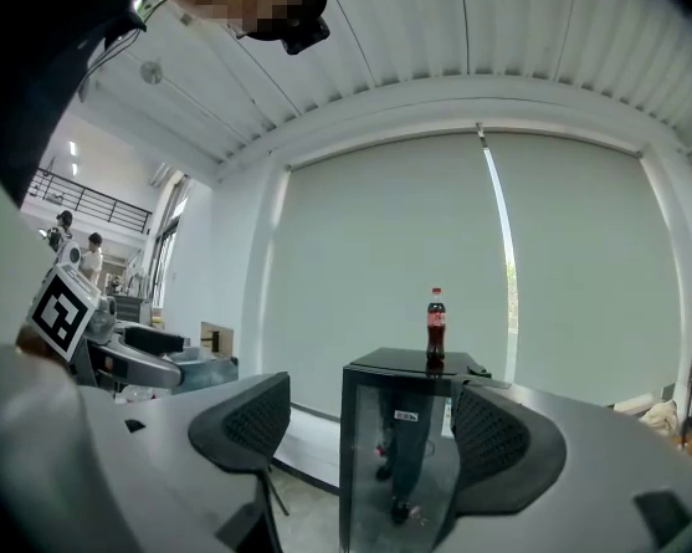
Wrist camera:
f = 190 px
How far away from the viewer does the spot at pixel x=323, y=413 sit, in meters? Relative to the camera, the spot at pixel x=323, y=413 sits at a depth of 1.105 meters.
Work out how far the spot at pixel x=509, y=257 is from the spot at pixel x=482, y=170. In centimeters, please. The spot at pixel x=482, y=170 lies at a distance from the spot at pixel x=509, y=257 of about 60.5 centimeters.
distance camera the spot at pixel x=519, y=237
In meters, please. The camera is separated from the spot at pixel x=519, y=237 by 0.780 meters.
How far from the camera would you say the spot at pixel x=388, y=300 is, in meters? The range from the camera to the spot at pixel x=388, y=300 is 1.051 meters.
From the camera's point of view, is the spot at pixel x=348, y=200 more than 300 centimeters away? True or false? false
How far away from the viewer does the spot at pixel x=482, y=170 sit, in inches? Seen from the camera, the spot at pixel x=482, y=170 lies at a depth of 37.0 inches.
